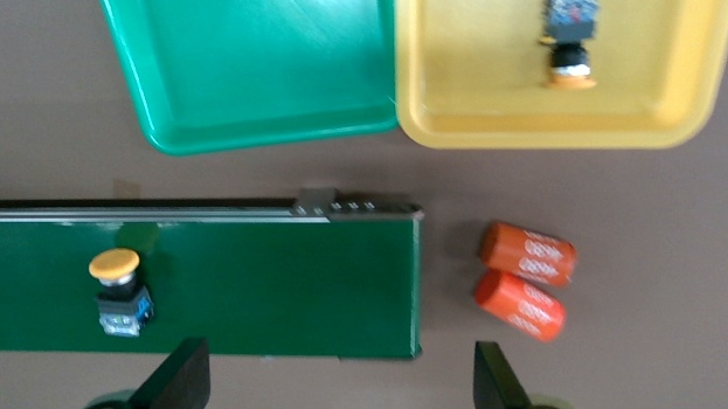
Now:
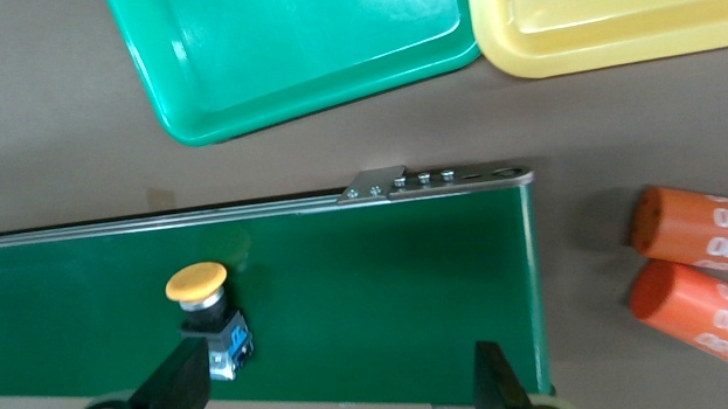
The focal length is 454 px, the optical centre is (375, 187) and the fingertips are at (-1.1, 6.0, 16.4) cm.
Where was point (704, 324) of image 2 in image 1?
[513, 309]
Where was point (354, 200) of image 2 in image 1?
[303, 216]
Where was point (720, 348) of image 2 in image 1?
[520, 324]
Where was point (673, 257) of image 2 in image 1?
[501, 268]
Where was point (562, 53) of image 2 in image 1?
[452, 134]
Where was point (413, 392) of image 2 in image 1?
[321, 348]
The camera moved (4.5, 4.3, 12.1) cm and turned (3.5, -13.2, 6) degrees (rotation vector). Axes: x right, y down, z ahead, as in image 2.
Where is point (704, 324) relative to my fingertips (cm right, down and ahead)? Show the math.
Same point in image 1: (513, 309)
Lens distortion: too large to triangulate
Depth ≈ 27.6 cm
Right of the camera ≈ 20.2 cm
Down from the camera ≈ 8.4 cm
Offset = (right, down, depth) − fingertips = (20.2, 8.4, 27.6) − (-1.1, 6.0, 16.4) = (21.3, 2.4, 11.2) cm
Between the fingers? no
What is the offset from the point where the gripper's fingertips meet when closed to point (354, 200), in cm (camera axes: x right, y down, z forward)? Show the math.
Same point in image 1: (303, 216)
Lens distortion: small
Without the rotation = (303, 216) rotated by (-3.5, 13.2, -6) degrees = (413, 246)
Disparity in x = 413 − 354 = 59 px
Pixels from centre = 413 − 375 = 38 px
Depth = (focal length × move right − pixels from centre × move ahead) ÷ disparity = (454 × 4.5 − 38 × 12.1) ÷ 59 = (2043 − 459.8) ÷ 59 = 1583.2 ÷ 59 = 26.8 cm
Right of the camera = (x − centre x) × depth ÷ focal length = (354 − 375) × 26.8 ÷ 454 = -1.2 cm
Down from the camera = (y − centre y) × depth ÷ focal length = (200 − 187) × 26.8 ÷ 454 = 0.8 cm
Offset = (right, down, depth) − fingertips = (-1.2, 0.8, 26.8) − (-1.1, 6.0, 16.4) = (-0.1, -5.2, 10.4) cm
Between the fingers? no
